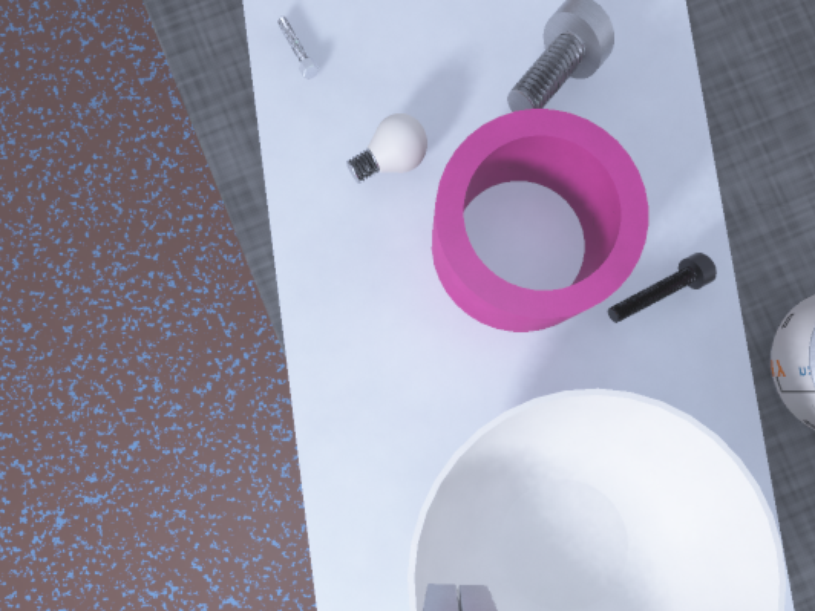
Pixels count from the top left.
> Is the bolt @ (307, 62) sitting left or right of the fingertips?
left
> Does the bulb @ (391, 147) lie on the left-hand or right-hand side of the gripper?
left
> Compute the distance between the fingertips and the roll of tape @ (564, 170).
approximately 216 mm
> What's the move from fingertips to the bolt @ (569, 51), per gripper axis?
65 mm to the right, 242 mm up, 110 mm forward
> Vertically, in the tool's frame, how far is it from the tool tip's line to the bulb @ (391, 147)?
188 mm up
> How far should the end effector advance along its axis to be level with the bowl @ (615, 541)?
approximately 107 mm
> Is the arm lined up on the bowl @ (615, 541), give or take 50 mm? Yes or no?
no
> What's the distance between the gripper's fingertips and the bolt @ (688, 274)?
approximately 214 mm
